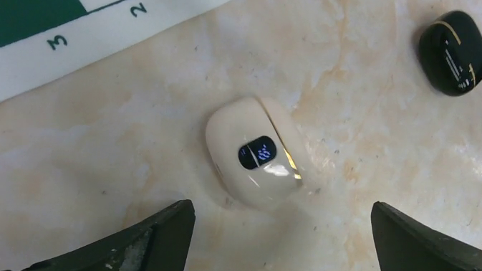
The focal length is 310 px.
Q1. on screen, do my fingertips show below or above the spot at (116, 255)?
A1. In the camera image, the fingertips are above the spot at (116, 255).

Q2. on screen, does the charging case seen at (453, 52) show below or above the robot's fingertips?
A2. In the photo, the charging case seen at (453, 52) is above the robot's fingertips.

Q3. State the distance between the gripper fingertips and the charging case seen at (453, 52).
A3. About 6.1 in straight-line.

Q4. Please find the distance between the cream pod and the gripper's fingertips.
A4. Roughly 1.1 in.

